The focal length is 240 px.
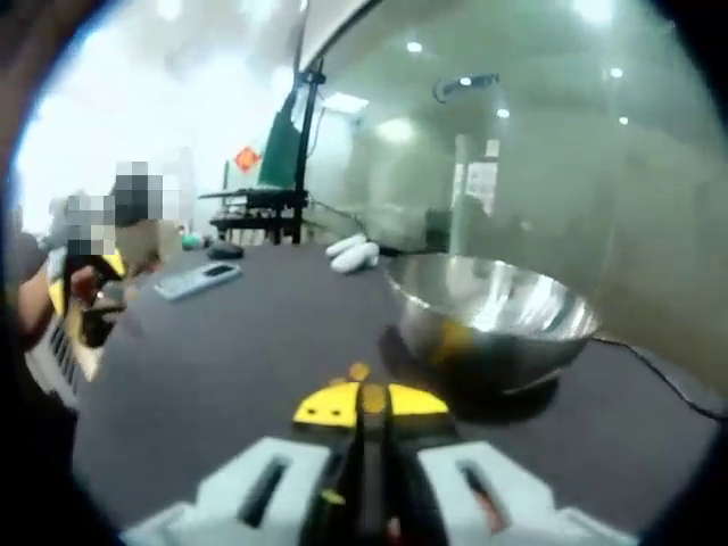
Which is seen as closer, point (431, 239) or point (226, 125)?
point (431, 239)

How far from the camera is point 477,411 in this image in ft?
0.512

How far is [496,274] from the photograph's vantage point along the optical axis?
257mm

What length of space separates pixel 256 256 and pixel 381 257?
0.322m

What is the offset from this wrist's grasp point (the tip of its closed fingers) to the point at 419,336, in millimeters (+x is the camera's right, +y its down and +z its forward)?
(18, -16, 22)

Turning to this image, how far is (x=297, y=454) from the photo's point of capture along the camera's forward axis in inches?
2.02

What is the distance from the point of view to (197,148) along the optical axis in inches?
100.86

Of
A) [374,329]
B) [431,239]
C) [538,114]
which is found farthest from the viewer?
[431,239]

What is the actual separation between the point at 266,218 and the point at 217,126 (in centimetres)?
276.7

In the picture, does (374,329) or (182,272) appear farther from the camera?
(182,272)

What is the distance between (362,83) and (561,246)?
1081 mm

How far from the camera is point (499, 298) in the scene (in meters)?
0.241

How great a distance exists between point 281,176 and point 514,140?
732 millimetres

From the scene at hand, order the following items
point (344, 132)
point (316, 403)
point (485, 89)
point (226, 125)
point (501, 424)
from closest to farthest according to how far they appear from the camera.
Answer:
point (316, 403), point (501, 424), point (485, 89), point (344, 132), point (226, 125)

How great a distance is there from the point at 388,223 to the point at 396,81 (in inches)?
22.62

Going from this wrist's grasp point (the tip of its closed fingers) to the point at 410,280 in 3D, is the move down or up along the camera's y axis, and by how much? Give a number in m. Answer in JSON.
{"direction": "up", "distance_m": 0.051}

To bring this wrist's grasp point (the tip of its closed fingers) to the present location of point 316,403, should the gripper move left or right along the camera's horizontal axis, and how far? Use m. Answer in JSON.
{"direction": "left", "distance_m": 0.035}

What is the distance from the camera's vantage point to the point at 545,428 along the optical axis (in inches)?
4.96

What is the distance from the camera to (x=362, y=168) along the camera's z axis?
0.949 meters

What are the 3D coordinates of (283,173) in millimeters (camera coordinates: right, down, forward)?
(-325, -369, 765)

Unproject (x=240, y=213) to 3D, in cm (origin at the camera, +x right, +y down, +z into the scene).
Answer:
(-101.2, -47.4, 157.3)

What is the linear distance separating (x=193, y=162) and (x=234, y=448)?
4152 mm

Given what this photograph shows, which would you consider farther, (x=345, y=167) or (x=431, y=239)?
(x=345, y=167)

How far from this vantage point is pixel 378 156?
2.775ft

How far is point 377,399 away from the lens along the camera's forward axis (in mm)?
113

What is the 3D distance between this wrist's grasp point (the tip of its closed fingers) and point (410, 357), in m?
0.105

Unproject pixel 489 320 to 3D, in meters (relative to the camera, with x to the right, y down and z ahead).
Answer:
(0.121, 0.047, 0.228)
